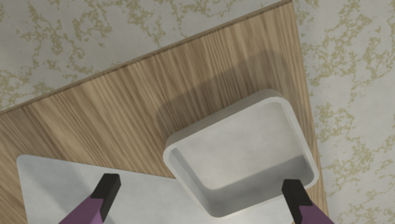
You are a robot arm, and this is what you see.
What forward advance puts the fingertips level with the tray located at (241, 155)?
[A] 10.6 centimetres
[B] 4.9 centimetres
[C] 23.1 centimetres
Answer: A
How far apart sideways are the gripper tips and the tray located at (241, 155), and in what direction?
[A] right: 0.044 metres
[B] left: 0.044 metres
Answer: A
